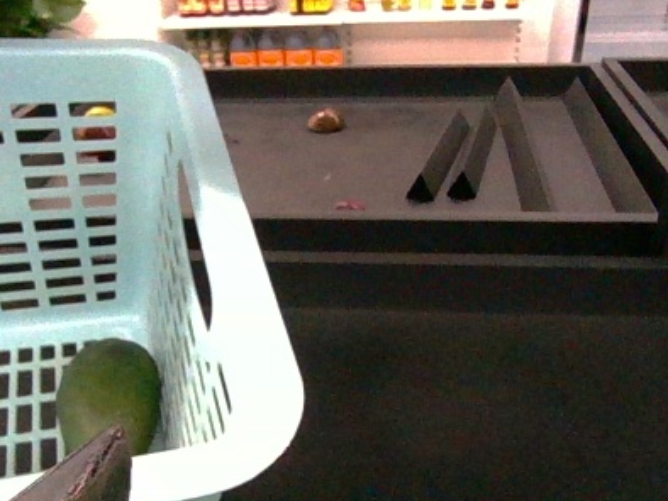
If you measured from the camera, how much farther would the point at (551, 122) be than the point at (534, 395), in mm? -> Around 682 mm
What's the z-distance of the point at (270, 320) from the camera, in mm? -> Around 239 mm
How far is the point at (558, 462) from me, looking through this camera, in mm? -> Around 600 mm
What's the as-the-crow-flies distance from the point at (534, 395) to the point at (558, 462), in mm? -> Around 96 mm
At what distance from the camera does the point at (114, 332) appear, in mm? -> Around 461 mm
